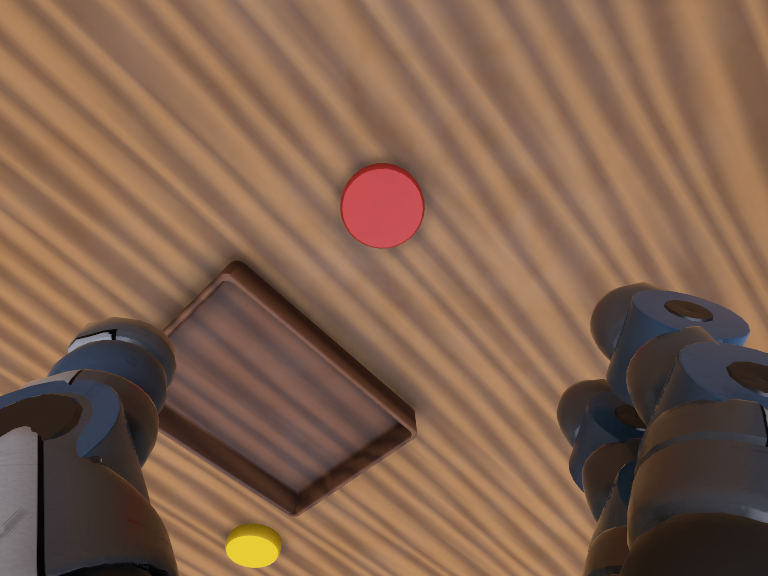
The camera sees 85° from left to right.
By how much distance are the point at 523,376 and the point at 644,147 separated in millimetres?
163

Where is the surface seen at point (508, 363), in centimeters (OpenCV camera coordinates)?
(8.8, 5.3, 29.4)

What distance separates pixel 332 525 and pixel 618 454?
338mm

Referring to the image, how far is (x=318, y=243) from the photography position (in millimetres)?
254

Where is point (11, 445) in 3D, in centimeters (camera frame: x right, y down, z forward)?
(-5.6, 2.4, 6.3)

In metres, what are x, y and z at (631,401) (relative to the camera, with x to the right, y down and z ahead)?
(0.055, 0.025, 0.092)

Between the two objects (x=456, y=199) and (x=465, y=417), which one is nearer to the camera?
(x=456, y=199)

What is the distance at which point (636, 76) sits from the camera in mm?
216

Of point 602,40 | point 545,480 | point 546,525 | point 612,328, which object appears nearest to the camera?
point 612,328

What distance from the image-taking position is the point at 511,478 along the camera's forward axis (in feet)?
1.132

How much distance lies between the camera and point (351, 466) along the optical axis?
0.316 metres

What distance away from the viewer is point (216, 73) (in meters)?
0.213

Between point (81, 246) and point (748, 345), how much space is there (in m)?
0.442

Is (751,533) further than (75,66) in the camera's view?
No

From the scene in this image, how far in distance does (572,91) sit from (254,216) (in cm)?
18.7

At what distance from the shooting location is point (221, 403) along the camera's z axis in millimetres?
301

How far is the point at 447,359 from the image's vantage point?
292 millimetres

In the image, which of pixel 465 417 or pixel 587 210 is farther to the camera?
pixel 465 417

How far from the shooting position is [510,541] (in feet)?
1.249

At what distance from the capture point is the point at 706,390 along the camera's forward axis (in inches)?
2.50

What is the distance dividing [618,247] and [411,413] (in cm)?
17.5

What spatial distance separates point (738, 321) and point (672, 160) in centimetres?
19.1

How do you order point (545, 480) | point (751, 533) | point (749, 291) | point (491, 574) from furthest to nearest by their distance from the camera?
point (491, 574) → point (545, 480) → point (749, 291) → point (751, 533)
